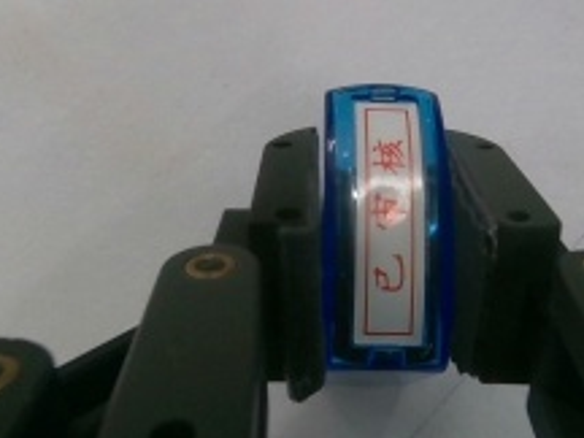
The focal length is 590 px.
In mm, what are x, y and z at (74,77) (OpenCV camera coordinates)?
(-57, -37, 161)

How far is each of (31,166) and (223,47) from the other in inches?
2.29

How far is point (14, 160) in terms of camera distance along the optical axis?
0.155 metres

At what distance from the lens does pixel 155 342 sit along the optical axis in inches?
2.63

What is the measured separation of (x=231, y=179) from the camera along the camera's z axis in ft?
0.494

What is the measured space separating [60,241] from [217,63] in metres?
0.061

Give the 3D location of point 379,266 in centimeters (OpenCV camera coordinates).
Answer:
(1.5, 0.8, 10.0)

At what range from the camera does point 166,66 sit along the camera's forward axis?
0.160 meters

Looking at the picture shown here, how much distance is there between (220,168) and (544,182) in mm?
83

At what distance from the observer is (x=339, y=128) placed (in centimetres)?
10.8

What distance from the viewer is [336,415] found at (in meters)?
0.133

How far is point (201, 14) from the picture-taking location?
0.164 metres

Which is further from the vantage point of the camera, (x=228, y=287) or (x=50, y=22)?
(x=50, y=22)

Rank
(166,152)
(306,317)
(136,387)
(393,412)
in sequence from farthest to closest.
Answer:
(166,152) → (393,412) → (306,317) → (136,387)

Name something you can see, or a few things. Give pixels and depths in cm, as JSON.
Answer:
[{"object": "blue stamp", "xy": [387, 228], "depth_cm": 10.0}]

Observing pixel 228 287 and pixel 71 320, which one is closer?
pixel 228 287

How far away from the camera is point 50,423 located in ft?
0.211
